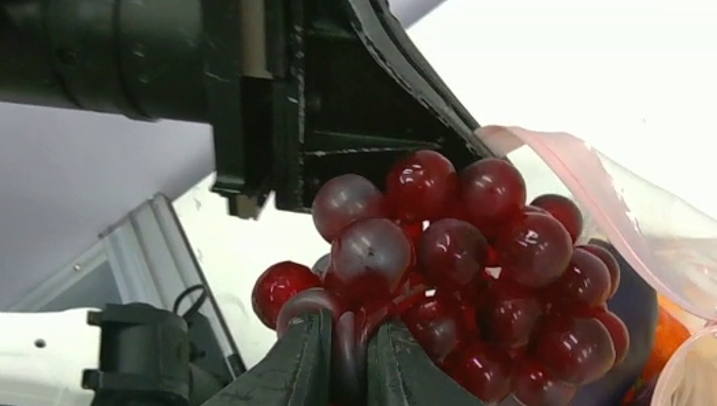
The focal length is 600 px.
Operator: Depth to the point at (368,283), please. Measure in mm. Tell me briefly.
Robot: The point at (368,283) has a depth from the camera of 141mm.
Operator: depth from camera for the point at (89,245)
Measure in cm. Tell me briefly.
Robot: From the lens, the point at (89,245) is about 71.0cm away.
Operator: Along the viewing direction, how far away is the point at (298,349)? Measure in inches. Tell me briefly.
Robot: Measured from the camera, the point at (298,349) is 4.4in away.
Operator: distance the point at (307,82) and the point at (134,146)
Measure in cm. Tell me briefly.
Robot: The real-world distance between the point at (307,82) and the point at (134,146) is approximately 53.0cm.
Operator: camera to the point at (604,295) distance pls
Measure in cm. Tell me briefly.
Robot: Seen from the camera, the point at (604,295) lies at a depth of 16.7cm.
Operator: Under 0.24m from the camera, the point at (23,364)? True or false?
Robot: False.
